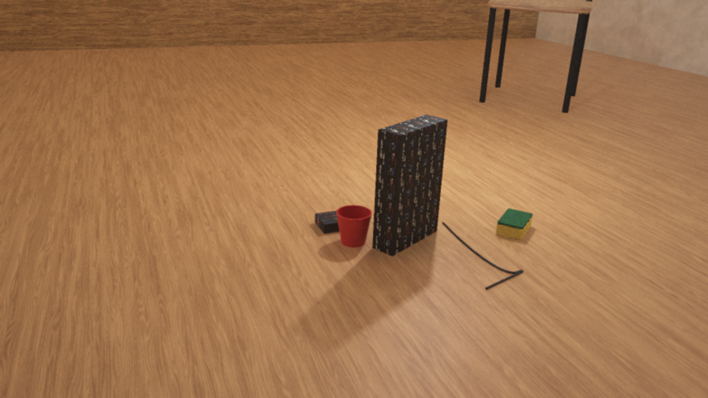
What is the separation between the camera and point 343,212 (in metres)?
1.42

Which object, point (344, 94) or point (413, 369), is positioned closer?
point (413, 369)

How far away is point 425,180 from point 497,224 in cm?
24.0

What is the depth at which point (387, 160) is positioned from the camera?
1.29 metres

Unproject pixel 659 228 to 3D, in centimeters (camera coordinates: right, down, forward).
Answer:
(80.5, 7.8, 154.6)

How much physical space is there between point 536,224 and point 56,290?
1.15 meters

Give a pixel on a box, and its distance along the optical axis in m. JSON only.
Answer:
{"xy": [408, 182], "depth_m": 1.320}

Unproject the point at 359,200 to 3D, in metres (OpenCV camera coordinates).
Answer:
(0.014, 0.006, 1.655)

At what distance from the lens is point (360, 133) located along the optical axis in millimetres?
2260

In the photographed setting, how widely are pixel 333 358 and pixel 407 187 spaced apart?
18.03 inches

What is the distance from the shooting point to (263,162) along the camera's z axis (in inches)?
75.89

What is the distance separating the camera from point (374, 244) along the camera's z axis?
1385mm

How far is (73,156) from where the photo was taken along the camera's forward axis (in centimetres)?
192.0

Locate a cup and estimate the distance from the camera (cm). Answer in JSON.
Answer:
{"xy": [353, 227], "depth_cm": 136.4}

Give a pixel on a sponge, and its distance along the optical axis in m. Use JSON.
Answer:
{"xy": [514, 223], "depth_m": 1.458}

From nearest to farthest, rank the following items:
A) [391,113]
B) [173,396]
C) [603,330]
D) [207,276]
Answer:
[173,396]
[603,330]
[207,276]
[391,113]

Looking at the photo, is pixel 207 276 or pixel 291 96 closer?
pixel 207 276

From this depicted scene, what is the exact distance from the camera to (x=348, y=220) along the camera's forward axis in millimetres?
1356

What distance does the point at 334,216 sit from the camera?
148.9cm

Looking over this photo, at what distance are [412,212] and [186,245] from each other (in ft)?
1.75
